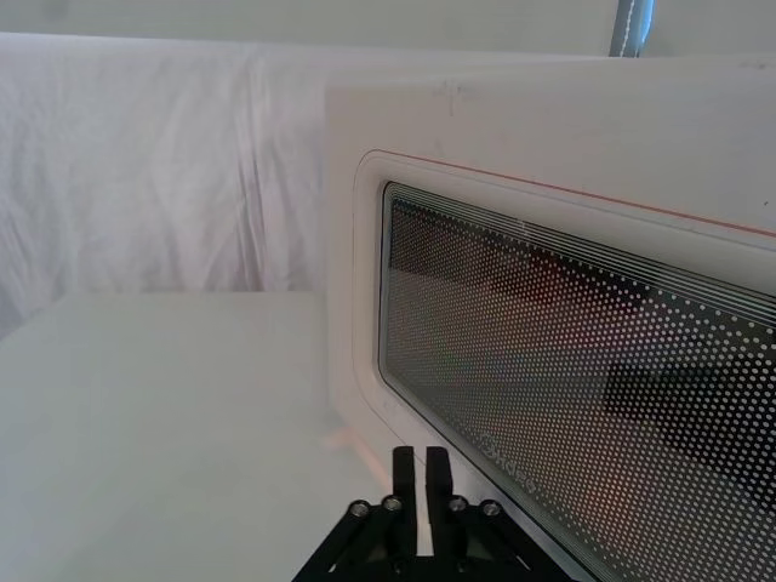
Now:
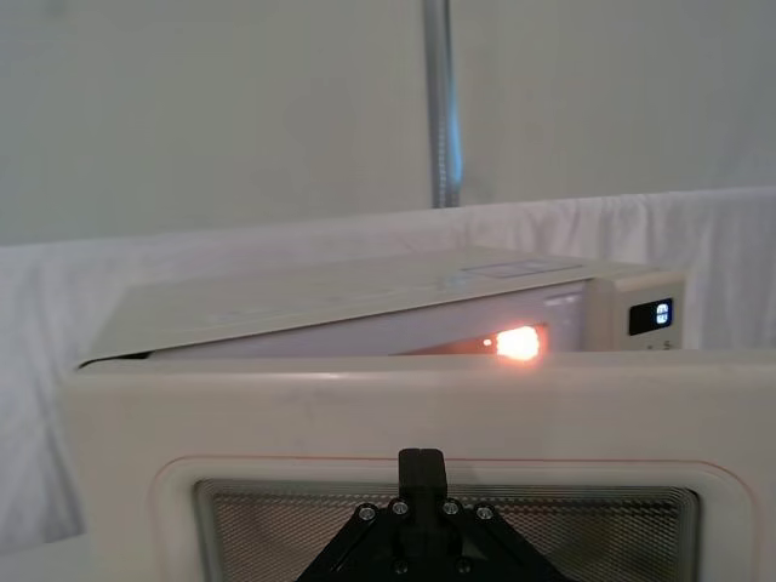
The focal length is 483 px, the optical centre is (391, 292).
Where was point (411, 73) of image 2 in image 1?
out of view
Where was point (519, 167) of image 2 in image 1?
[722, 29]
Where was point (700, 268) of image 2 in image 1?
out of view
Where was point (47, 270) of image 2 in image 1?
[258, 64]
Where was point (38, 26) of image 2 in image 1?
out of view
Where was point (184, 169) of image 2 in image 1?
out of view
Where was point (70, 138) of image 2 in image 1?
out of view
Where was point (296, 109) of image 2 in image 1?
out of view
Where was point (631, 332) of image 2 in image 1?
out of view
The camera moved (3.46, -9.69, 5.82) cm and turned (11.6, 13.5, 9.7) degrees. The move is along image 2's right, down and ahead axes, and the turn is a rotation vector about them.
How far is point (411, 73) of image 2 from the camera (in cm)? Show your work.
In image 1: out of view, so can't triangulate
Depth ≈ 86.3 cm
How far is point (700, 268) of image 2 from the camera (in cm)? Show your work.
In image 1: out of view, so can't triangulate
Depth ≈ 86.6 cm
